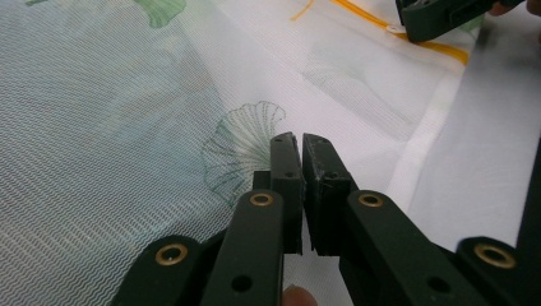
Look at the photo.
Comparing how far the point at column 149, row 142 and the point at column 380, row 107 are from the camera, the farther is the point at column 380, row 107.
The point at column 502, row 142 appears at a camera distance of 0.14 meters.
The point at column 502, row 288 sits 0.04 meters from the camera.
The depth of the point at column 137, row 170 is 0.10 meters.
The scene depth at the point at column 406, row 182 is 0.12 meters.
The depth of the point at column 209, row 208 is 0.09 meters.
